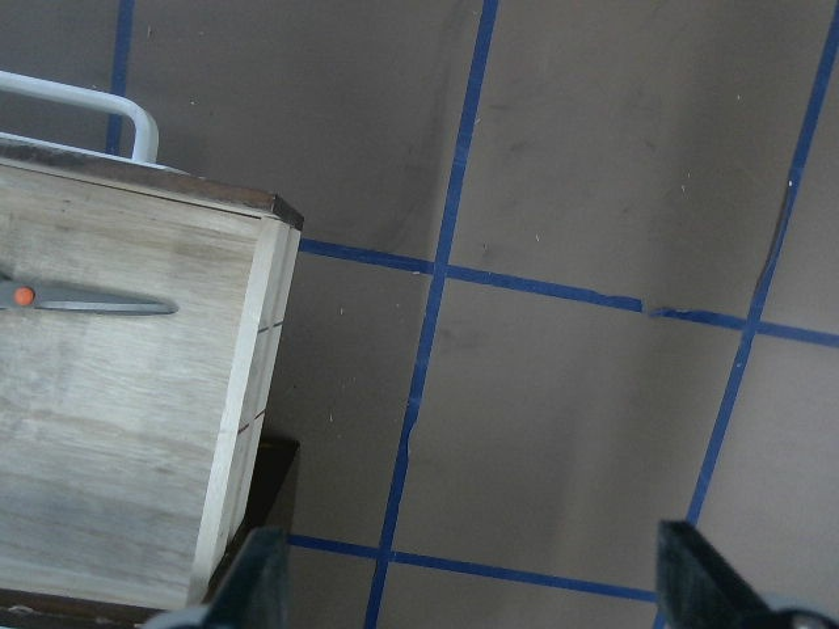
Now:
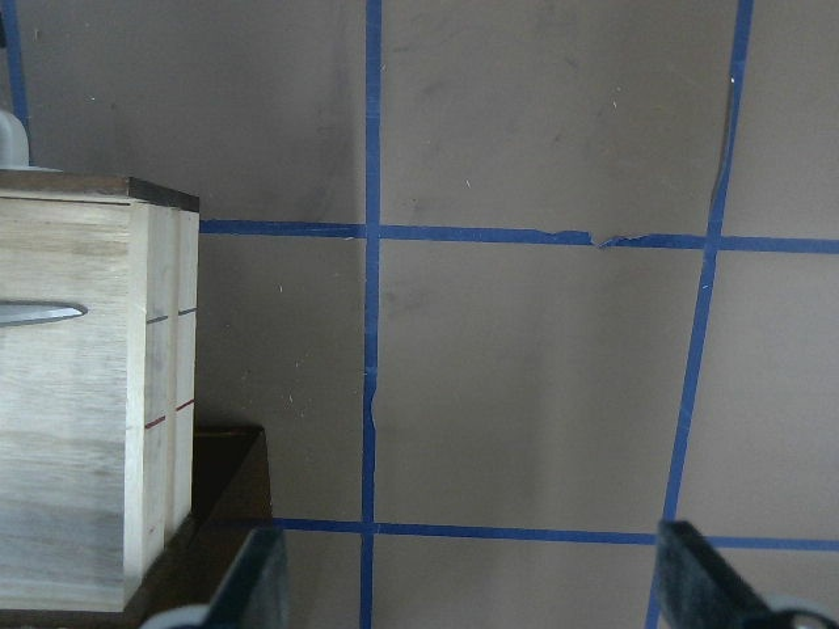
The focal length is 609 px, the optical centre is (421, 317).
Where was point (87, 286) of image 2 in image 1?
[181, 285]
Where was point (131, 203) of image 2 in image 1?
[263, 217]
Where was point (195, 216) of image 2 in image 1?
[299, 235]
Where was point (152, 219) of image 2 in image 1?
[279, 235]
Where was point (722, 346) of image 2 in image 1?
[746, 423]
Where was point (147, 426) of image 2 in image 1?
[238, 432]
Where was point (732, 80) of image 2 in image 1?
[789, 183]
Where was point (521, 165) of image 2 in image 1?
[589, 229]
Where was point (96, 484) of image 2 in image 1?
[156, 481]
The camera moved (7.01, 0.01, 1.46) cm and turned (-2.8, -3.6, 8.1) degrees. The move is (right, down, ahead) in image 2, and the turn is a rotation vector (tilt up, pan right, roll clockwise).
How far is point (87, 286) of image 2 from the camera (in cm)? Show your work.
Same point in image 1: (181, 285)
Lens distortion: small
Corrected for the turn = (181, 285) rotated by (2.8, 3.6, -8.1) degrees = (219, 287)
Shift in x = 219 − 87 = 132 px
Pixels from centre = 219 − 421 = -202 px
Depth = (focal length × move right − pixels from centre × move ahead) ÷ shift = (609 × 7.01 − (-202) × 1.46) ÷ 132 = (4269.09 − (-294.92)) ÷ 132 = 4564.01 ÷ 132 = 34.6 cm
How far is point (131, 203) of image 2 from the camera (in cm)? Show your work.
Same point in image 1: (263, 217)
Lens distortion: small
Corrected for the turn = (263, 217) rotated by (2.8, 3.6, -8.1) degrees = (288, 209)
Shift in x = 288 − 131 = 157 px
Pixels from centre = 288 − 421 = -133 px
Depth = (focal length × move right − pixels from centre × move ahead) ÷ shift = (609 × 7.01 − (-133) × 1.46) ÷ 157 = (4269.09 − (-194.18)) ÷ 157 = 4463.27 ÷ 157 = 28.4 cm
